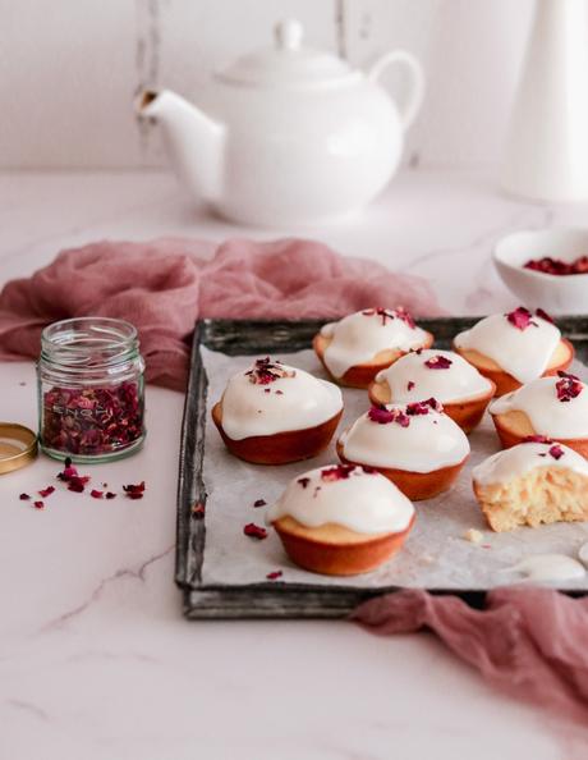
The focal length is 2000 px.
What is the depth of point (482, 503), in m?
1.090
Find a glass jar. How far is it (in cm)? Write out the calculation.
Pixel: (91, 389)
Edge pixels: (90, 317), (91, 461)
Apparent span = √((91 - 90)² + (461 - 317)²) = 144 px
Real span ≈ 8.4 cm
Distance = focal length · real span / apparent span = 2000 · 8.4 / 144 = 116.7 cm
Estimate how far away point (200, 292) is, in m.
1.363
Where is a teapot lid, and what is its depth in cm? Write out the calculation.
Pixel: (288, 63)
Edge pixels: (216, 74), (357, 72)
Apparent span = √((357 - 216)² + (74 - 72)²) = 141 px
Real span ≈ 10.9 cm
Distance = focal length · real span / apparent span = 2000 · 10.9 / 141 = 154.6 cm
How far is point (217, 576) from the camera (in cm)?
104.4
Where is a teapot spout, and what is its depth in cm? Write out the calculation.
Pixel: (188, 141)
Edge pixels: (150, 90), (220, 195)
Apparent span = √((220 - 150)² + (195 - 90)²) = 126 px
Real span ≈ 9.7 cm
Distance = focal length · real span / apparent span = 2000 · 9.7 / 126 = 154.0 cm
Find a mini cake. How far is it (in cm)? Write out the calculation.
Pixel: (341, 520)
Edge pixels: (267, 521), (413, 518)
Apparent span = √((413 - 267)² + (521 - 518)²) = 146 px
Real span ≈ 7.6 cm
Distance = focal length · real span / apparent span = 2000 · 7.6 / 146 = 104.1 cm
